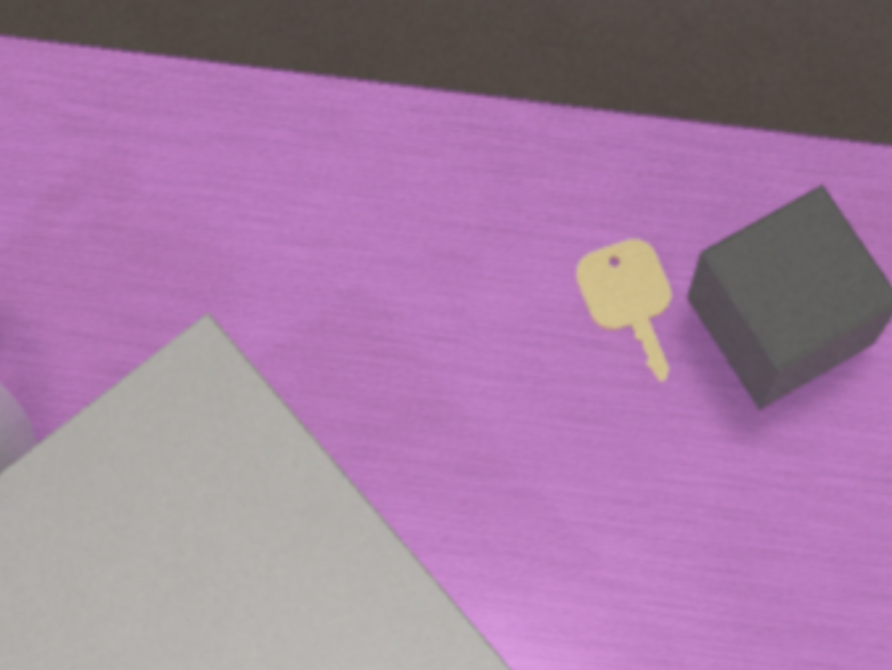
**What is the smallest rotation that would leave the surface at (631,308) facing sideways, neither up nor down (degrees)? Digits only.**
89

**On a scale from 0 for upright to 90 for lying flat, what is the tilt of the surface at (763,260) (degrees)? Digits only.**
90

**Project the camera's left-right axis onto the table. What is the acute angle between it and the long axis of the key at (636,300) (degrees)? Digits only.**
70

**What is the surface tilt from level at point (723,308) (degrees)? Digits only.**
89

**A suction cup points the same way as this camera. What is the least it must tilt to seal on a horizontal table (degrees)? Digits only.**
19

